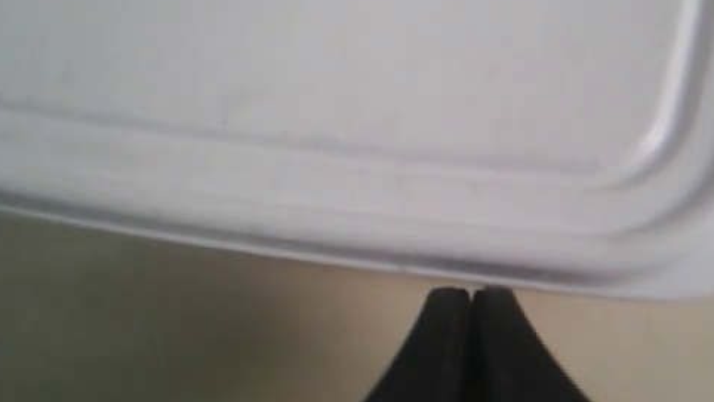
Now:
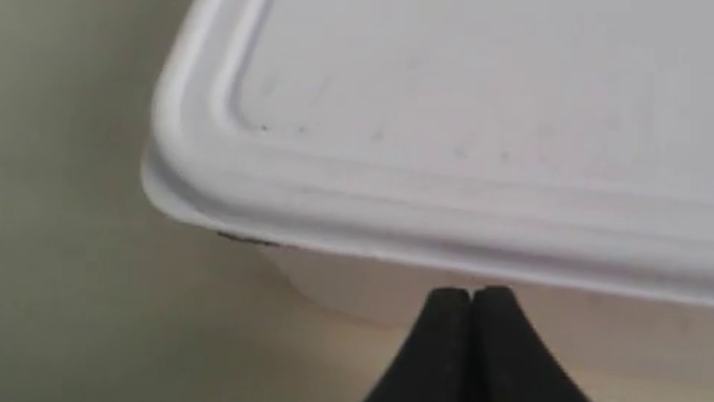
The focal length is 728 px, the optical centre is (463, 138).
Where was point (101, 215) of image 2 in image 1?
out of view
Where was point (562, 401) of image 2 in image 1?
on the gripper
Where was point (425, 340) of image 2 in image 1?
on the gripper
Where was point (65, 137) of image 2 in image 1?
out of view
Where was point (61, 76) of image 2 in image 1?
out of view
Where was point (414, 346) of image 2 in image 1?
on the gripper
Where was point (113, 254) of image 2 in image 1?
out of view
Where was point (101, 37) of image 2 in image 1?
out of view
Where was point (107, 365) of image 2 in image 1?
out of view
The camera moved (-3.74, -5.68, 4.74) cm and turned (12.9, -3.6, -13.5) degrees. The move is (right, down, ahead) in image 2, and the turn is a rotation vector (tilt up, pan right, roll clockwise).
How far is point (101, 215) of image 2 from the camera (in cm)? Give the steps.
In image 1: out of view, so can't triangulate
Depth by eye ≈ 19.4 cm
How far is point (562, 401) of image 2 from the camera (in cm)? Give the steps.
In image 1: it moves with the camera, so can't triangulate
Depth by eye ≈ 8.2 cm
